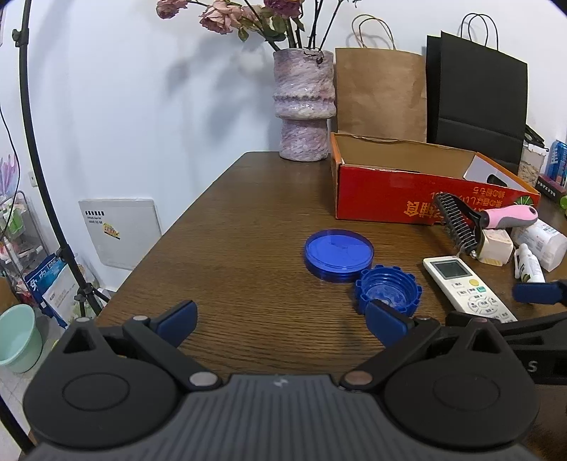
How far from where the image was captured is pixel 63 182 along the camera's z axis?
822mm

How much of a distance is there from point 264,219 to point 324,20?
50.9cm

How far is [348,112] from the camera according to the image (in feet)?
1.718

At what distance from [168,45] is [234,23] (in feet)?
1.079

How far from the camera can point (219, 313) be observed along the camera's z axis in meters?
0.202

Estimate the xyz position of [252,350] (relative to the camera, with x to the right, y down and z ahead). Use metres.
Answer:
(-0.020, 0.079, 0.173)

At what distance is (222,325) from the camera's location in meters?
0.192

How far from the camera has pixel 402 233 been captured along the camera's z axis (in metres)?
0.295

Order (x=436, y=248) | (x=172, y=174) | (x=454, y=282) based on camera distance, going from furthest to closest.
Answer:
(x=172, y=174) → (x=436, y=248) → (x=454, y=282)

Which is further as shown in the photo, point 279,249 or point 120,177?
point 120,177

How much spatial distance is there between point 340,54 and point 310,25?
11.0cm

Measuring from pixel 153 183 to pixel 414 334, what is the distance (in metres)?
0.847

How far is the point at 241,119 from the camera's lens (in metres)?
0.622

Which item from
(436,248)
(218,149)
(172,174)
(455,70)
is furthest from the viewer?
(172,174)

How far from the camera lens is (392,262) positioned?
0.250 meters

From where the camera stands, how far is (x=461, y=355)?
0.060 metres

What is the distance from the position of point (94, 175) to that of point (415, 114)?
1028 millimetres

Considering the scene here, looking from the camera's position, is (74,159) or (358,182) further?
(74,159)

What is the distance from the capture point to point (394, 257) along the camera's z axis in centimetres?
25.7

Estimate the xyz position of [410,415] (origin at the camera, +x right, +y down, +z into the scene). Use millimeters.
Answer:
(28, 38, 42)

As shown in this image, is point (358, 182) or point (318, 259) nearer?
point (318, 259)

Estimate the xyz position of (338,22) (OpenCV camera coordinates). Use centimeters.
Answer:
(13.0, -49.4, 45.2)

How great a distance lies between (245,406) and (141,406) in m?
0.024
